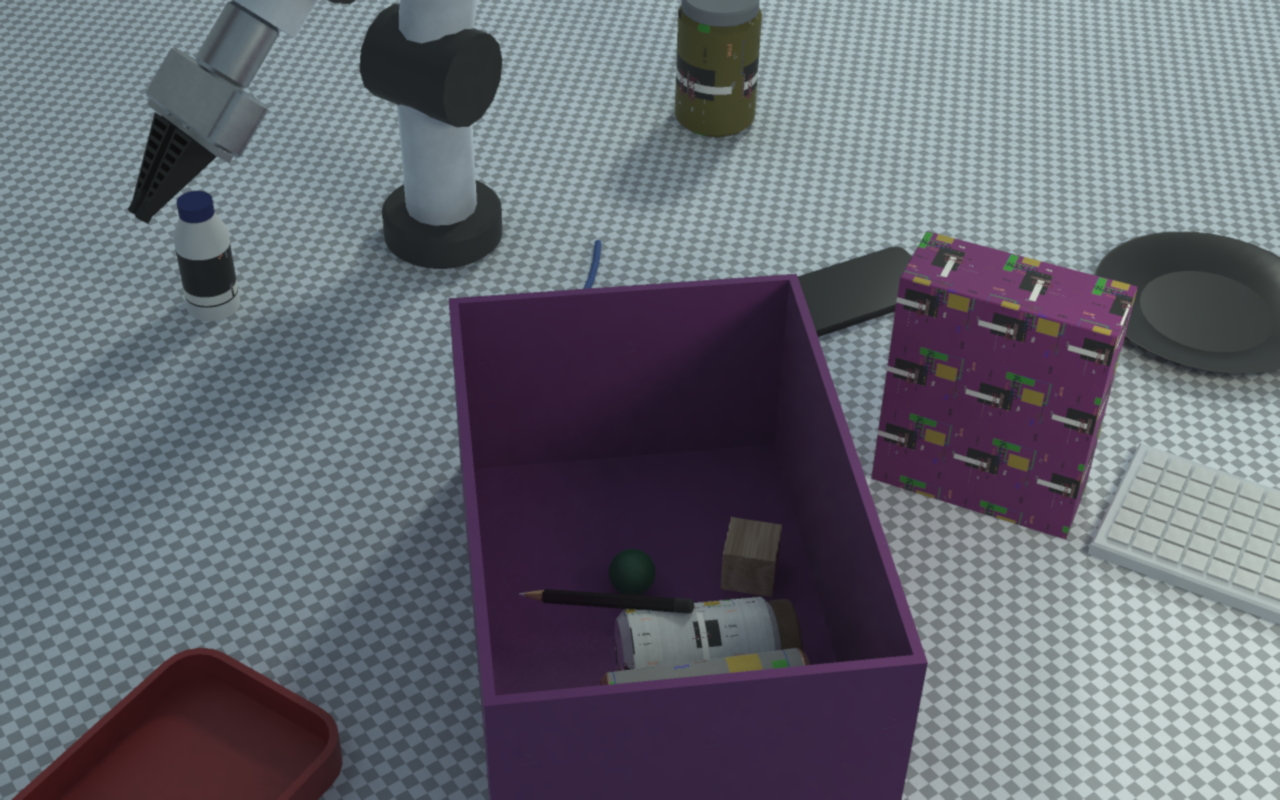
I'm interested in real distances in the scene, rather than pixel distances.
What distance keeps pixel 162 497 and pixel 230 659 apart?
210mm

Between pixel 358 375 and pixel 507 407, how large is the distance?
0.187 m

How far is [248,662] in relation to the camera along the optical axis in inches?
48.37

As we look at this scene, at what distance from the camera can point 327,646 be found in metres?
1.241

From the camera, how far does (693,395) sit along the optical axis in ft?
4.453

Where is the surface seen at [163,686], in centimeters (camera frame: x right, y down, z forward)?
(-32.7, 19.7, 119.1)

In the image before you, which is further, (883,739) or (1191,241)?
(1191,241)

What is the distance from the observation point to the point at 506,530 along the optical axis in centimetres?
132.6

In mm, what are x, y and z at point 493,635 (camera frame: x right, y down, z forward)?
(-105, 169, 1247)

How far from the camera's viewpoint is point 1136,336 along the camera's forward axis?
4.909 ft

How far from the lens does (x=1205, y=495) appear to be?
1347 millimetres

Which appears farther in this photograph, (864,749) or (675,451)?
(675,451)

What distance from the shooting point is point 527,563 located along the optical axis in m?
1.301

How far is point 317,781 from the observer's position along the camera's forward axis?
1.132 metres

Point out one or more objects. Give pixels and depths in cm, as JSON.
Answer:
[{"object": "bottle", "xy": [205, 258], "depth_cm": 147.3}, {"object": "pencil", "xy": [612, 600], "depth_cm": 117.8}]

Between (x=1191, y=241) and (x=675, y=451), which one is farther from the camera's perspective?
(x=1191, y=241)

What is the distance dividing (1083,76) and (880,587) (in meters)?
0.949

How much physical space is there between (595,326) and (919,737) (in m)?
0.380
